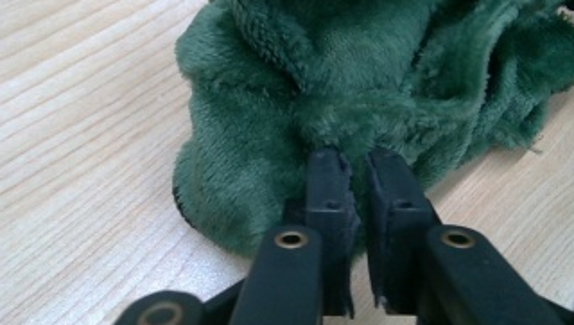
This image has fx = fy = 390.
(1) In this image, which is closer: the point at (60, 176) or the cloth seen at (363, 56)?
Solution: The cloth seen at (363, 56)
(2) In this image, which is closer: the point at (173, 264) or the point at (470, 85)?
Solution: The point at (470, 85)
(3) In this image, which is closer: the point at (146, 158) or the point at (278, 35)?
Solution: The point at (278, 35)
